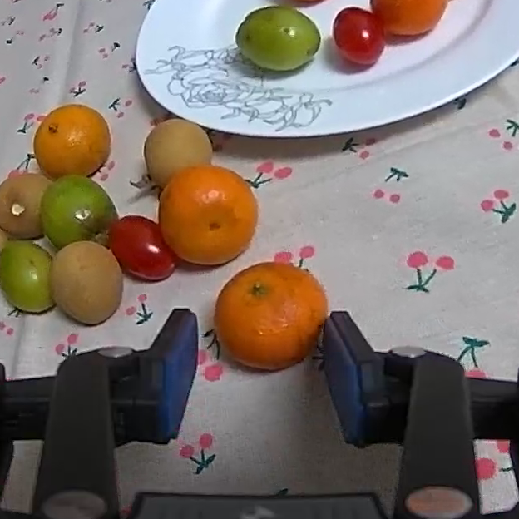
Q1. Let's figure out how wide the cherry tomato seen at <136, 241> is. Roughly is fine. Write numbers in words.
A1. Two centimetres.

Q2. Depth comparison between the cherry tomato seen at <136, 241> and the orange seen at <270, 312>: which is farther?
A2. The cherry tomato.

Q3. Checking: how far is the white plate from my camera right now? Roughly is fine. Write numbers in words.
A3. Twenty-seven centimetres.

